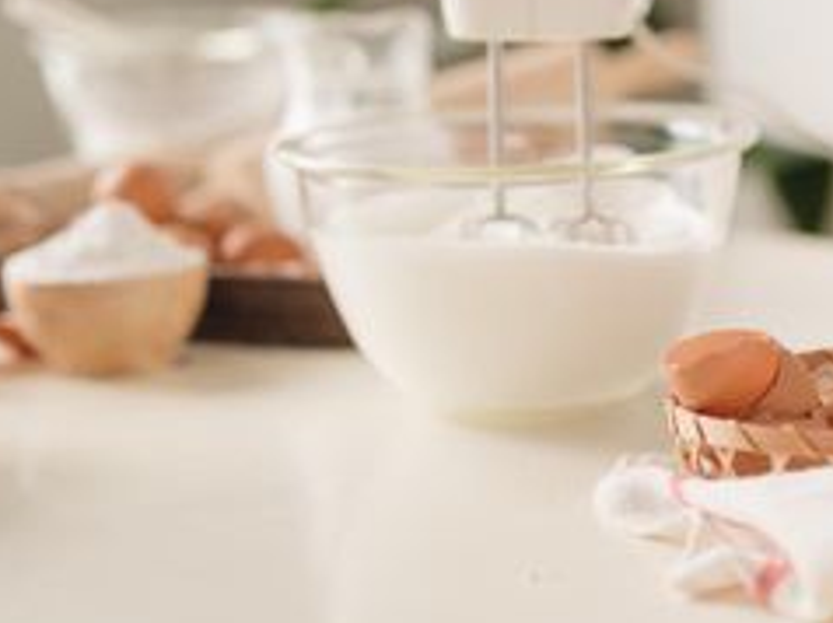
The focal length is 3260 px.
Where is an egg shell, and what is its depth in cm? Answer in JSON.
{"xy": [722, 372], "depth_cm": 138.9}
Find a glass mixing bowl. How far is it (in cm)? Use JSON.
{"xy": [519, 250], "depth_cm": 153.2}
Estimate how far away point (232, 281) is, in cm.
177.3
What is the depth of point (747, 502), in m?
1.328
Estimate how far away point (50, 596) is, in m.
1.369
